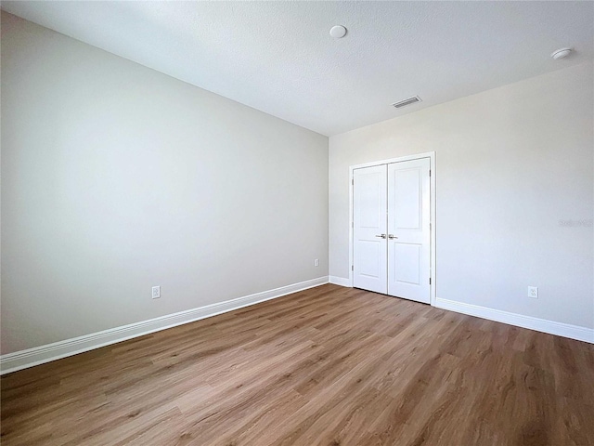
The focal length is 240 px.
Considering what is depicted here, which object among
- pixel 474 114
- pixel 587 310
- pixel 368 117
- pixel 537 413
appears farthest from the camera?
pixel 368 117

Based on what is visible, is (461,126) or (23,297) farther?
(461,126)

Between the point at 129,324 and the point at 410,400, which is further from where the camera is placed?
the point at 129,324

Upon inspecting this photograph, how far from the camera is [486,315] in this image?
9.73 ft

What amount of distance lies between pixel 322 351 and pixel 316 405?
25.8 inches

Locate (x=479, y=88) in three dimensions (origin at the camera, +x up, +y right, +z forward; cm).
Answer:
(164, 223, 293)

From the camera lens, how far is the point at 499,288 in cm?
290

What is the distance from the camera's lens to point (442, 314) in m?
3.09

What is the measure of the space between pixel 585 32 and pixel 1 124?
15.8 feet

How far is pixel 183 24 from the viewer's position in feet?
6.52

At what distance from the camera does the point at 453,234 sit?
325 cm

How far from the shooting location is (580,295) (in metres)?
2.45

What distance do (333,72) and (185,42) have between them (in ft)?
4.88

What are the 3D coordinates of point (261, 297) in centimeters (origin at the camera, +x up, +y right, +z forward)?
(-112, -53, 357)

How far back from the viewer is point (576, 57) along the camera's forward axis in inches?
92.0

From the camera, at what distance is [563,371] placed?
1.93 metres

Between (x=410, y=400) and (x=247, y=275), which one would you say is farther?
(x=247, y=275)

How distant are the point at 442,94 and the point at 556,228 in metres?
2.00

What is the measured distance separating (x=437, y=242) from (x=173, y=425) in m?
3.47

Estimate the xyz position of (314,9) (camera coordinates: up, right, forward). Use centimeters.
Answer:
(165, 13, 185)

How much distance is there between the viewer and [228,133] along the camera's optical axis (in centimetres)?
323

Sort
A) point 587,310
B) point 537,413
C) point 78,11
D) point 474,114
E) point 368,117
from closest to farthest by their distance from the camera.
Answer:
1. point 537,413
2. point 78,11
3. point 587,310
4. point 474,114
5. point 368,117

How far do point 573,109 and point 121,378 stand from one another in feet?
16.1
